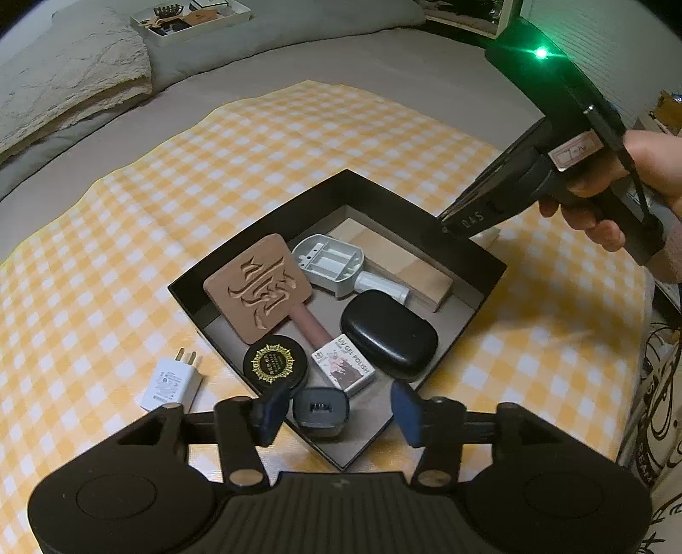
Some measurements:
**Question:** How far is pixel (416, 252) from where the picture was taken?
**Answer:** 11.4 in

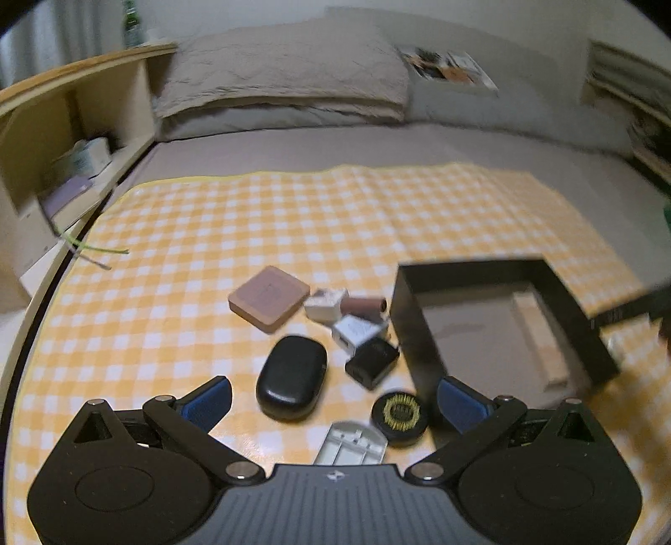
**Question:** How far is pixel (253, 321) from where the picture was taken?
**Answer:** 12.3 in

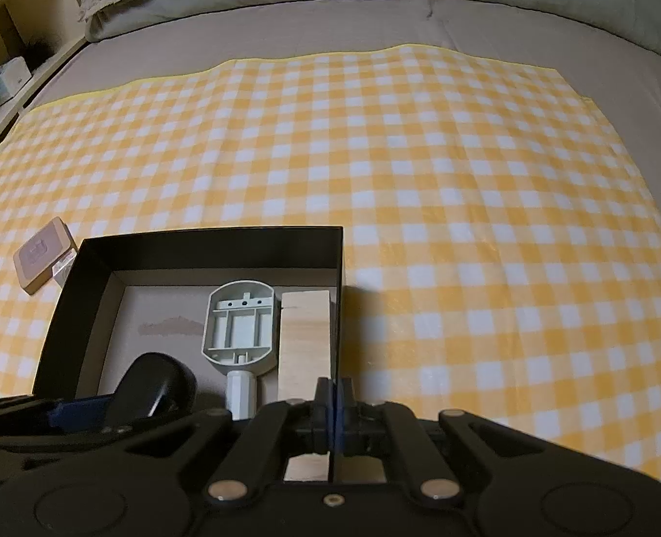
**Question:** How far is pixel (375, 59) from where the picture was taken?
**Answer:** 17.2 in

